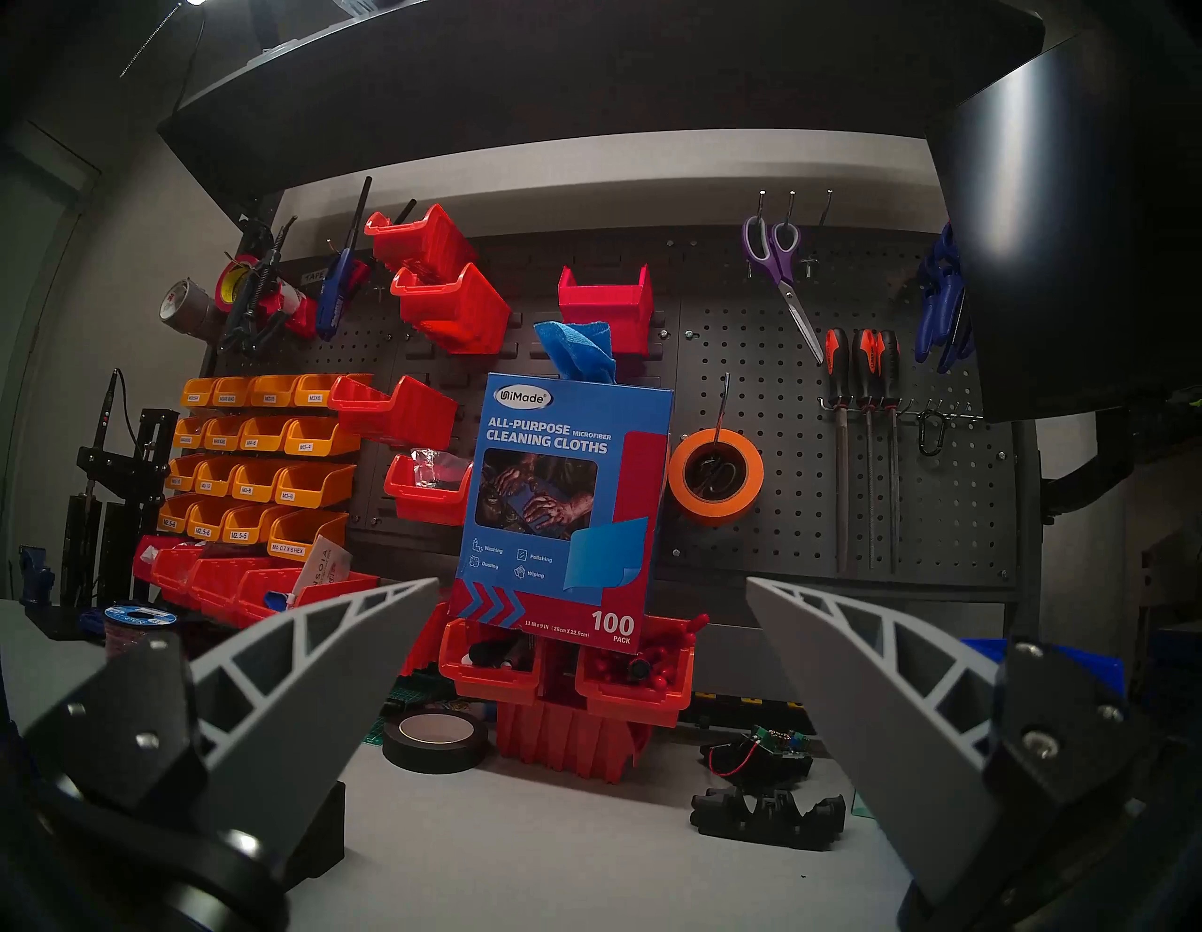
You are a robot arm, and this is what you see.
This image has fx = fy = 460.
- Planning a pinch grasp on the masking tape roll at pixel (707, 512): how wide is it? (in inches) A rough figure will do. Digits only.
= 5
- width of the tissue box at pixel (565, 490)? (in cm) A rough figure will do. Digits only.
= 18
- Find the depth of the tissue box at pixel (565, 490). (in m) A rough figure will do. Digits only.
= 0.41
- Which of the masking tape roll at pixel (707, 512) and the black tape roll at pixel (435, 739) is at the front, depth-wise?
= black tape roll
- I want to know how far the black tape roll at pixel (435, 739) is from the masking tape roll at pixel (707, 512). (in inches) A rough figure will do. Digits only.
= 15
